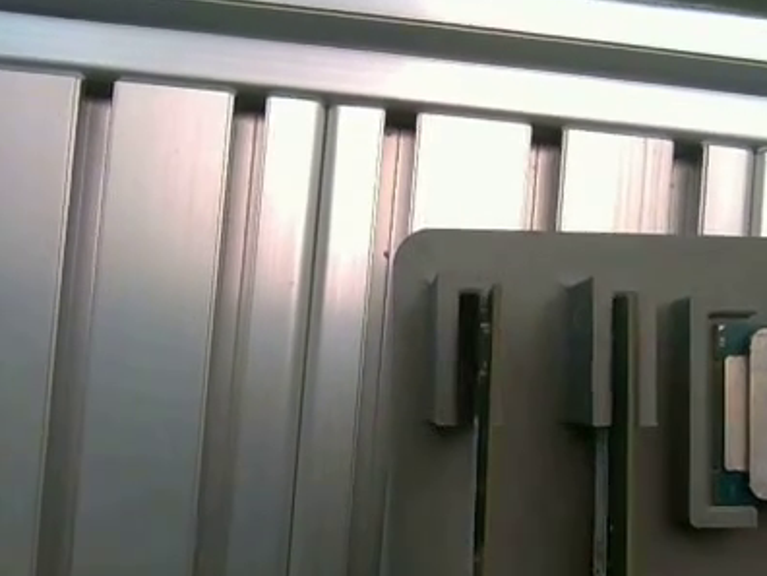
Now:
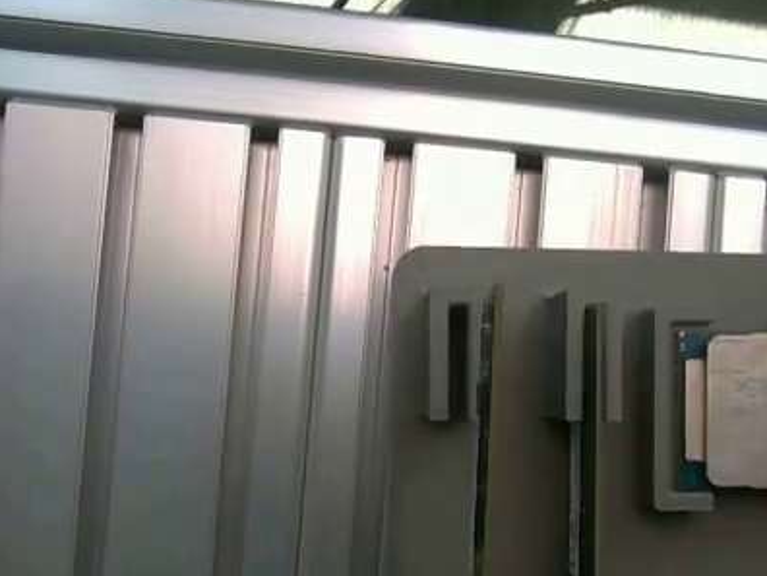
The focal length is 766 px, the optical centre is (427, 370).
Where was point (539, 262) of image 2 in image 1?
[559, 247]
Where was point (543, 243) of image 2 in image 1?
[562, 226]
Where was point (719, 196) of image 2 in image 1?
[758, 174]
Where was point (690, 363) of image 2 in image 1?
[730, 360]
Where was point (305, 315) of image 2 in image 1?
[295, 304]
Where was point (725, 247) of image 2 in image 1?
[764, 230]
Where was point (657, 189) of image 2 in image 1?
[689, 166]
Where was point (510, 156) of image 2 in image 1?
[526, 128]
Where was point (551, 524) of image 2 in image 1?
[572, 541]
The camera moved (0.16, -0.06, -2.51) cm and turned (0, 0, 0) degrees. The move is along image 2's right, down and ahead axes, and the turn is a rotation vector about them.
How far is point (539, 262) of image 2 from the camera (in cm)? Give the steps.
In image 1: (559, 247)
Lens distortion: small
With the camera's turn undone = (559, 247) rotated by (0, 0, 0) degrees = (559, 247)
Parallax in x = 559 - 539 = 20 px
Pixels from centre = 559 - 427 = 132 px
Depth = (focal length * move right - pixels from centre * move ahead) / parallax = (766 * 0.16 - 132 * (-2.51)) / 20 = (122.56 - (-331.32)) / 20 = 453.88 / 20 = 22.7 cm
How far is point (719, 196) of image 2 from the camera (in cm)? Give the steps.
In image 1: (758, 174)
Lens distortion: small
With the camera's turn undone = (758, 174) rotated by (0, 0, 0) degrees = (758, 174)
Parallax in x = 758 - 719 = 39 px
Pixels from centre = 758 - 427 = 331 px
Depth = (focal length * move right - pixels from centre * move ahead) / parallax = (766 * 0.16 - 331 * (-2.51)) / 39 = (122.56 - (-830.81)) / 39 = 953.37 / 39 = 24.4 cm
